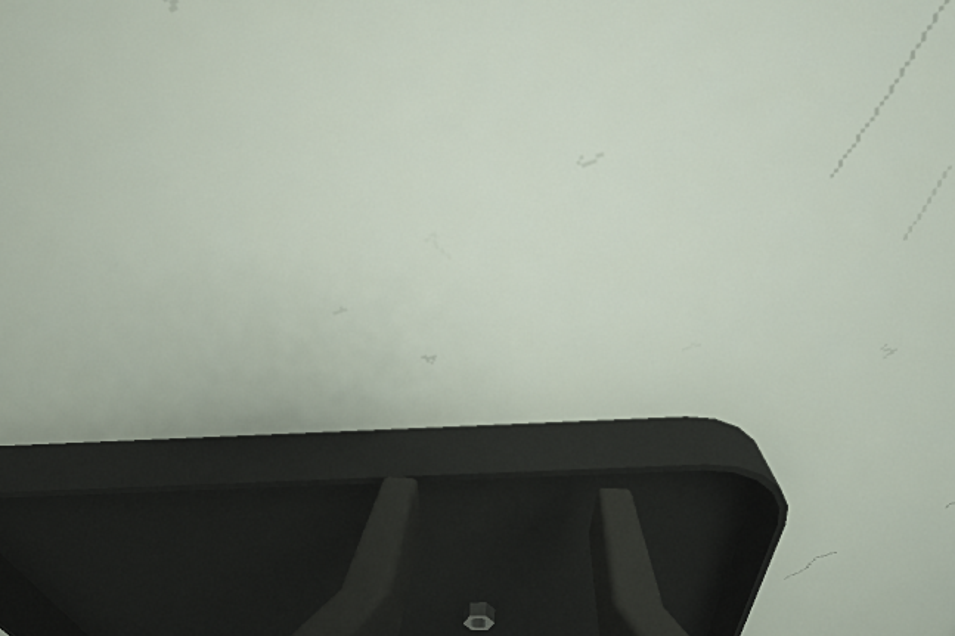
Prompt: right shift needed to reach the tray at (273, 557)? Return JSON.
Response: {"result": false}

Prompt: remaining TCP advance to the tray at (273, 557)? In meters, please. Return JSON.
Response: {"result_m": 0.015}

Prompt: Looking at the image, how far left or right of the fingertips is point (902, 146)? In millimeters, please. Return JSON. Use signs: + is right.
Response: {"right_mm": 73}

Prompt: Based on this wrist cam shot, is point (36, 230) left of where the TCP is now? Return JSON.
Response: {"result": true}

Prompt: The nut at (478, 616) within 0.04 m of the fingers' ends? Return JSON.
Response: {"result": false}

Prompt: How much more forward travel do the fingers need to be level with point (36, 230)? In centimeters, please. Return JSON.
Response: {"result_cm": 1.8}

